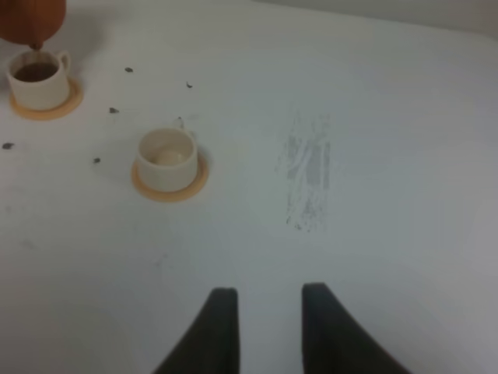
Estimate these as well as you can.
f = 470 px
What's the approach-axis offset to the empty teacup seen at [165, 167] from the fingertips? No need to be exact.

Close to 30 cm.

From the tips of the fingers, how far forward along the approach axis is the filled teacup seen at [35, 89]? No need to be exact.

It's 39 cm.

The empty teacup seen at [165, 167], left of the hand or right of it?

I'm going with left.

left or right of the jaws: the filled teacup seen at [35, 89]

It's left for the filled teacup seen at [35, 89].

